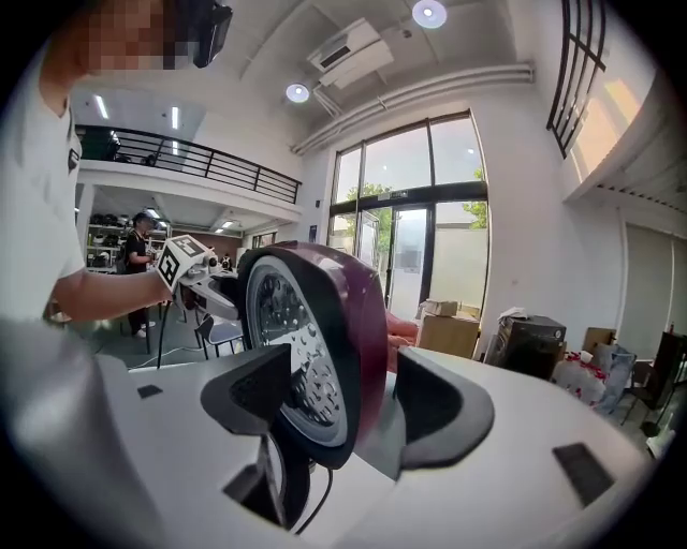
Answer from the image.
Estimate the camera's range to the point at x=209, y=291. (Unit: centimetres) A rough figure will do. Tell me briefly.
Roughly 22 cm.
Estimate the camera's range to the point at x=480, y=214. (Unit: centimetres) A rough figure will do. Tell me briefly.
Roughly 212 cm.
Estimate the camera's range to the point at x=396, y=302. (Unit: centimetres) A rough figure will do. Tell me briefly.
Roughly 303 cm.
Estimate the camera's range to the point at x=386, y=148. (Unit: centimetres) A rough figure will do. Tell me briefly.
Roughly 326 cm.
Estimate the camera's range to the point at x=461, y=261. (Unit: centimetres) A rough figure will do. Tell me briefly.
Roughly 233 cm.
